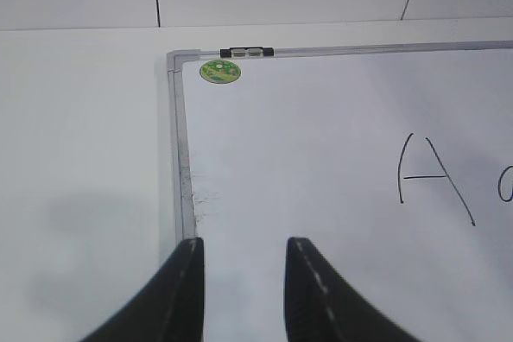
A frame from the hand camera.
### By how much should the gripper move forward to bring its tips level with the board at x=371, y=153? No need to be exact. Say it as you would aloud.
thirty-four centimetres

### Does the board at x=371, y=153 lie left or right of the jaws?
right

